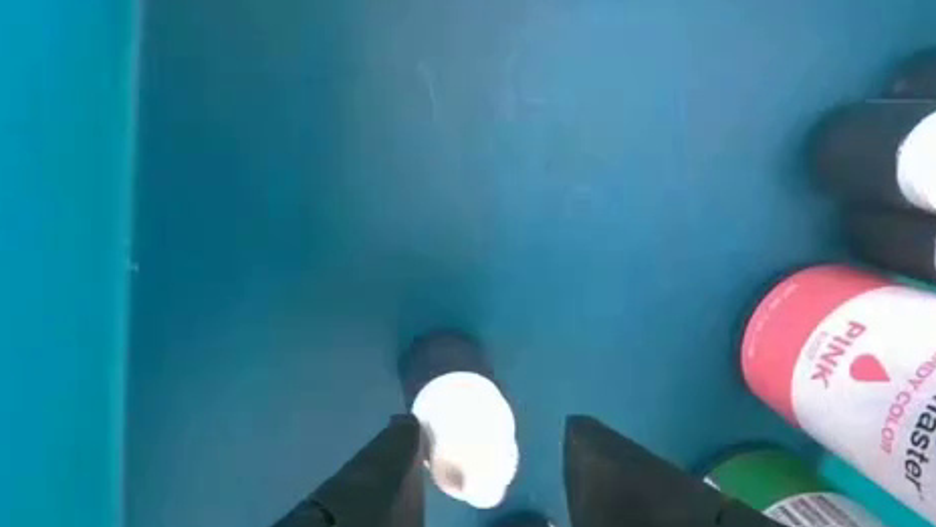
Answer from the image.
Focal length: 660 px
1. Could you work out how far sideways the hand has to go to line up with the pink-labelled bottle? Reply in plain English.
I need to move sideways to line up with the pink-labelled bottle, and the move is 6.6 cm to the right.
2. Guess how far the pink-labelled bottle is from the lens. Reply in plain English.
The scene depth at the pink-labelled bottle is 10.2 cm.
